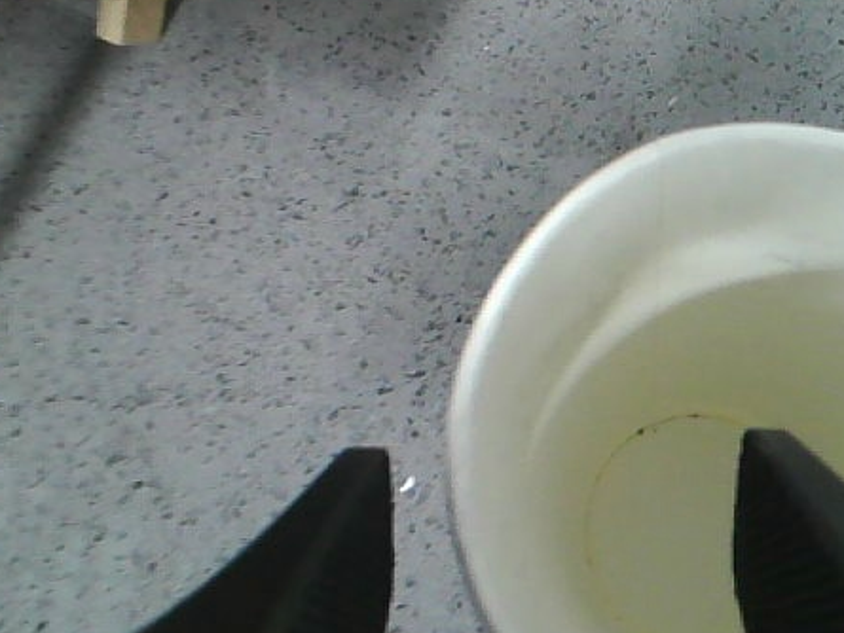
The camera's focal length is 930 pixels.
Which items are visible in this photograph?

The photograph shows a white cup holding liquid, two dark gripper fingers, part of a light tan, wood-like object, and a speckled grey surface.

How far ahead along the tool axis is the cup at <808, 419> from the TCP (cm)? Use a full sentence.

Counting only the direction the gripper points, the cup at <808, 419> is ahead of the jaw tips by 6.7 cm.

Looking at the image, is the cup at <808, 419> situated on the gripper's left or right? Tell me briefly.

The cup at <808, 419> lies to the gripper's right.

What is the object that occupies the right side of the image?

It is a white cup containing a pale yellowish liquid.

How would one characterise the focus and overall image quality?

Somewhat soft and grainy, with blurred gripper fingers.

